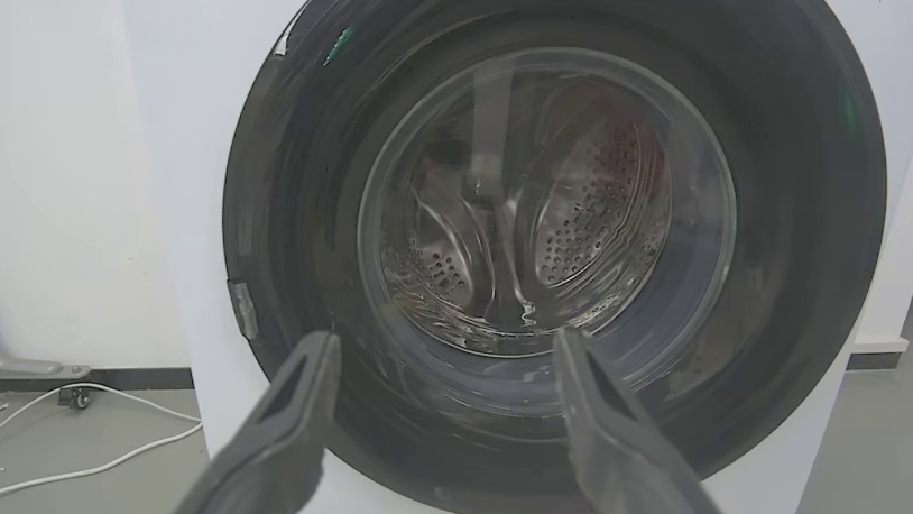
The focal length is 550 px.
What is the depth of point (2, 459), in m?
0.96
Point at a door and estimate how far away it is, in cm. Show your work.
Position in the image: (809, 149)
Opposite edges: (223, 223), (882, 223)
Apparent span = 882 − 223 = 659 px
Real span ≈ 48.8 cm
Distance = focal length × real span ÷ apparent span = 550 × 48.8 ÷ 659 = 40.7 cm
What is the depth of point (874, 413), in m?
1.09
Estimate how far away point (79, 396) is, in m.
1.11
